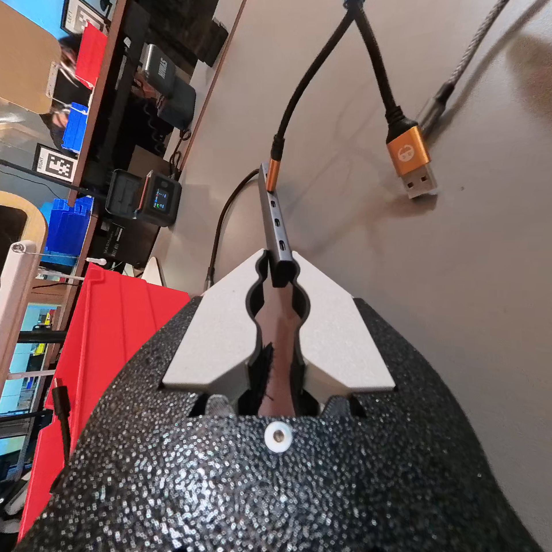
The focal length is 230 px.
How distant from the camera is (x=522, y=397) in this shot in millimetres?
80

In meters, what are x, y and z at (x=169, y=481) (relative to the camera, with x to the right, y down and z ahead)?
(-0.020, 0.039, 0.043)

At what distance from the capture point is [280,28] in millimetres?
255

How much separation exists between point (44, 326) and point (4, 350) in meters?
0.419

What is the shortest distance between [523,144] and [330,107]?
4.93 inches

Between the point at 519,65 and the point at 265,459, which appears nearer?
the point at 265,459

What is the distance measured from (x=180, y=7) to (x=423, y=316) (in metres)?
4.303

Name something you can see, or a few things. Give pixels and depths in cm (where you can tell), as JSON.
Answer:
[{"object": "grey braided cable", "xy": [469, 59]}, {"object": "grey hub", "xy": [273, 221], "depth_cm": 13.7}, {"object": "beige table", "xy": [418, 328], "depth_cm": 10.6}, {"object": "red bin", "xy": [113, 322], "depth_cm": 18.1}, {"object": "black braided cable", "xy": [304, 86]}]

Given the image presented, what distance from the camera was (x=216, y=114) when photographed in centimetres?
34.5

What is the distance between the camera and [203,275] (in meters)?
0.273

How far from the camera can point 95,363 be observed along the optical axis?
14.4 cm

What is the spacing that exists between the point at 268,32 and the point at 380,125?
9.76 inches

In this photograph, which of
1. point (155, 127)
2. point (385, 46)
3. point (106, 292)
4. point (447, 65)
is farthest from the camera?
point (155, 127)

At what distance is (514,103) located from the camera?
0.097 meters

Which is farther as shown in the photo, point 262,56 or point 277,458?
point 262,56

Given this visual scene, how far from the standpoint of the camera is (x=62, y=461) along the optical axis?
0.796ft

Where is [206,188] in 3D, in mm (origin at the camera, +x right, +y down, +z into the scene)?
(-95, -120, 318)

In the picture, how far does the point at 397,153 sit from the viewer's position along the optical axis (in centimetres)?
11.1
